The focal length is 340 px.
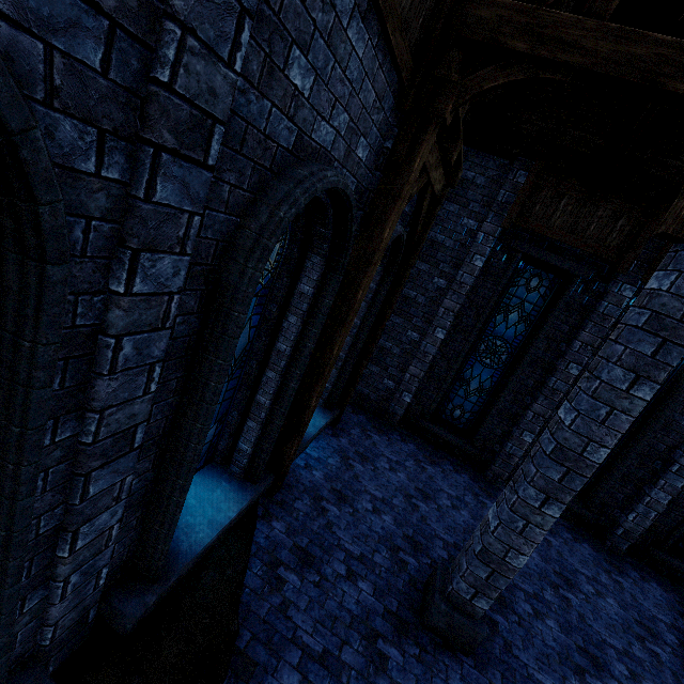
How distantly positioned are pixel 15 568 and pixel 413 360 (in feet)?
26.7

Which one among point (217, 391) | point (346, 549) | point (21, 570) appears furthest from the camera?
point (346, 549)

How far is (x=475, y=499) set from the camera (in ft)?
26.0

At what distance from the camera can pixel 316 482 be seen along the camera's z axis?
638cm

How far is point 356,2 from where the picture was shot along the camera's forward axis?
2402 millimetres

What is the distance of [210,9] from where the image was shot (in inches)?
58.0

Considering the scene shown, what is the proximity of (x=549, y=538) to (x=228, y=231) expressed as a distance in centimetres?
925

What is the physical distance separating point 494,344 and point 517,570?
5.61 meters

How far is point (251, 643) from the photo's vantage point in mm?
3727

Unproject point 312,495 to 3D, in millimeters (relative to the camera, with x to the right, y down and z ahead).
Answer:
(-520, 2712, 6047)

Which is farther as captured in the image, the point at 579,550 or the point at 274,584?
the point at 579,550

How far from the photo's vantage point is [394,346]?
919cm

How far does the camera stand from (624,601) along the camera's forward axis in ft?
22.2

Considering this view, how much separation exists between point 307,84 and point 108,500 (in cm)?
322

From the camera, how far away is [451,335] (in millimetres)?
8844

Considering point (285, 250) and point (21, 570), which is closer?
point (21, 570)

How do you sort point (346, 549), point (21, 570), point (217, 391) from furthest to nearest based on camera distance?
point (346, 549) → point (217, 391) → point (21, 570)

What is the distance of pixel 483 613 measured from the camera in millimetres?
4473

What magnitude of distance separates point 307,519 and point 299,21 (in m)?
5.92

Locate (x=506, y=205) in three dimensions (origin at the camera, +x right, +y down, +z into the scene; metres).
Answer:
(3.70, -3.08, 7.72)

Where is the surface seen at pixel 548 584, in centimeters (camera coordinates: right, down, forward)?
(385, 451, 637)

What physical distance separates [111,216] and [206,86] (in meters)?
0.76

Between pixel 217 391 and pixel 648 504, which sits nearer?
pixel 217 391
